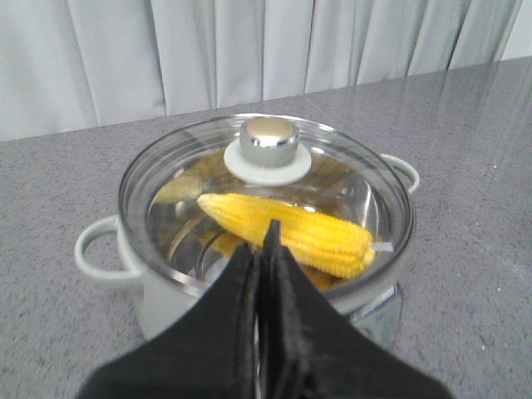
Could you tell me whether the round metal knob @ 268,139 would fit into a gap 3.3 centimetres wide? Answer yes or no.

No.

